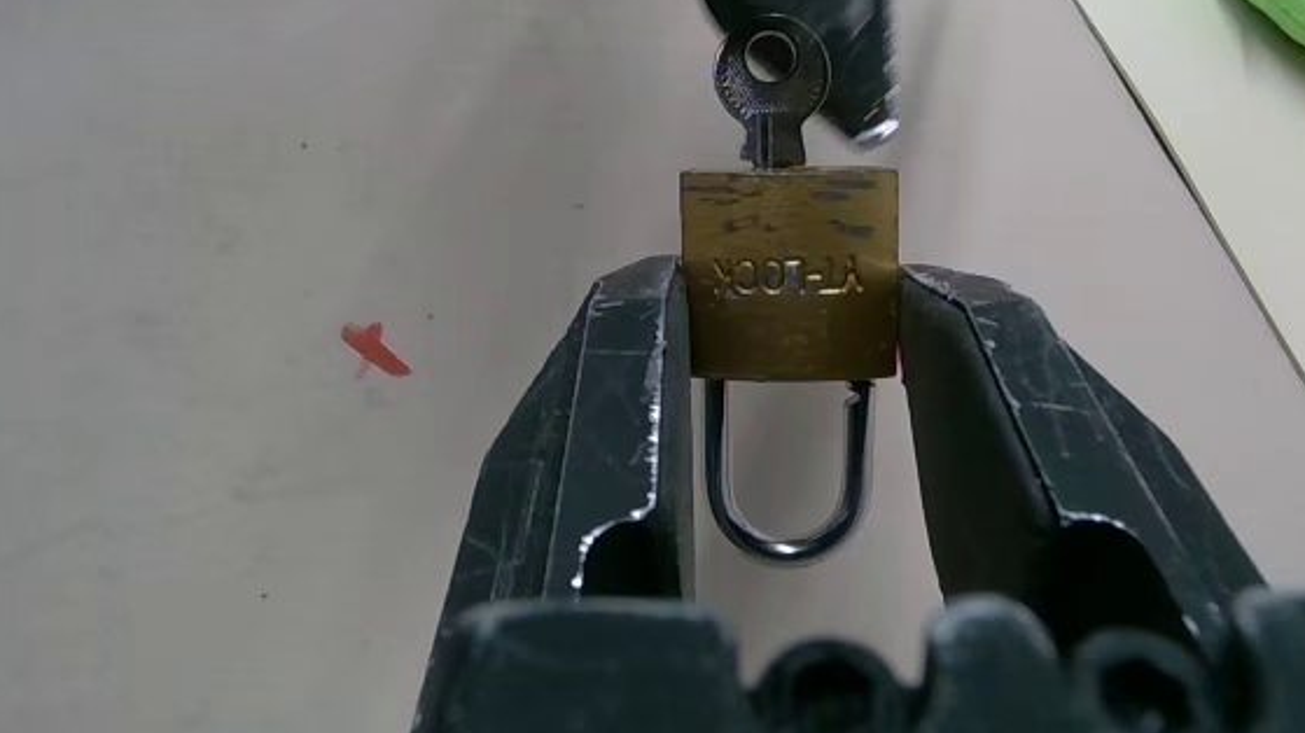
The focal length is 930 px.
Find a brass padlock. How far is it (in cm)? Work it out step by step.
Pixel: (785, 297)
Endpoints: (788, 169), (794, 381)
Apparent span = sqrt((794 - 788)^2 + (381 - 169)^2) = 212 px
Real span: about 2.5 cm
Distance from the camera = focal length * real span / apparent span = 930 * 2.5 / 212 = 11.0 cm
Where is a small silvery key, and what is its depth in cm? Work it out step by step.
Pixel: (766, 89)
Endpoints: (717, 94), (825, 94)
Apparent span = 825 - 717 = 108 px
Real span: about 1.4 cm
Distance from the camera = focal length * real span / apparent span = 930 * 1.4 / 108 = 12.1 cm
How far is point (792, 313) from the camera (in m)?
0.107
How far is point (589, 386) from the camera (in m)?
0.073
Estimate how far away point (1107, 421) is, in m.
0.070
